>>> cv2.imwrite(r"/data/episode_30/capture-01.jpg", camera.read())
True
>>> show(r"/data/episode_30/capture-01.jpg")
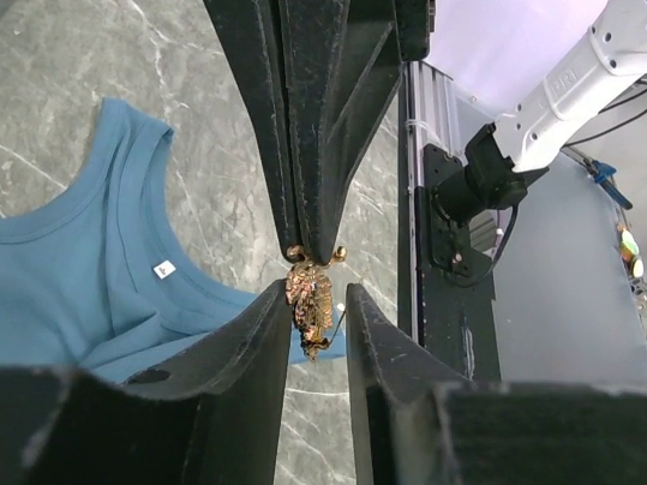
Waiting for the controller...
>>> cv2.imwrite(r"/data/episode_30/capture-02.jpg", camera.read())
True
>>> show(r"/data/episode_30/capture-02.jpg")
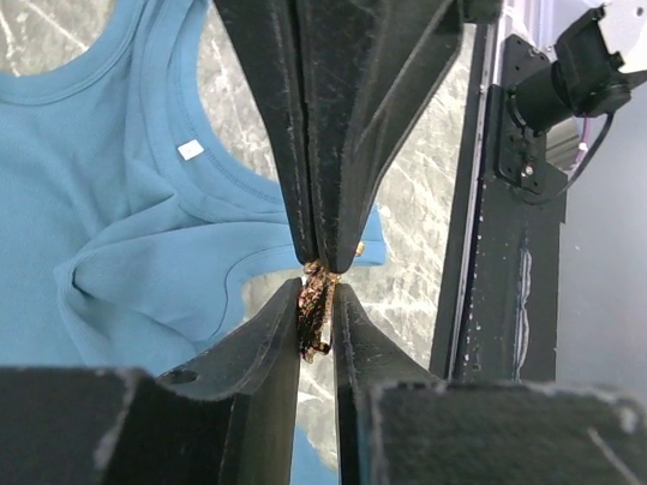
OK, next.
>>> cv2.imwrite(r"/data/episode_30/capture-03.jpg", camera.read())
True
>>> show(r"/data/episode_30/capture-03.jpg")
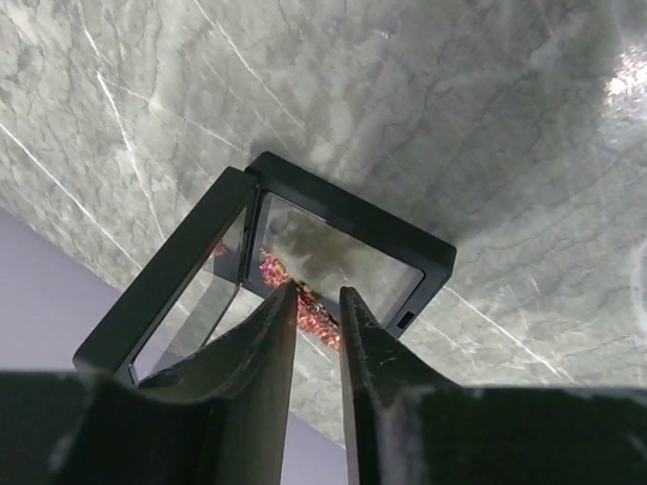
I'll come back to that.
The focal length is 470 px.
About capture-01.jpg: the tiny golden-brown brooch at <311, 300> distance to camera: 5.4 in.
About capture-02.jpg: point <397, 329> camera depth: 16.1 in.
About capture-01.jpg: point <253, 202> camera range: 18.9 in.
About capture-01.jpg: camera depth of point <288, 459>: 15.3 in.
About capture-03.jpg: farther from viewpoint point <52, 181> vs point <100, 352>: Point <52, 181>.
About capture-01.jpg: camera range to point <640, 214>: 46.5 in.
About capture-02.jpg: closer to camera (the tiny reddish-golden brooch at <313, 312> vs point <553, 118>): The tiny reddish-golden brooch at <313, 312>.
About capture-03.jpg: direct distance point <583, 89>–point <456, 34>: 1.1 in.
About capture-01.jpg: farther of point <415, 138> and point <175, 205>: Point <415, 138>.
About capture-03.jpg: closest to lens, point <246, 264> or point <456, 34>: Point <456, 34>.
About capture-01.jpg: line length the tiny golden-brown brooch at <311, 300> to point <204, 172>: 14.1 in.
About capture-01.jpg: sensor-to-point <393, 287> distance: 20.9 in.
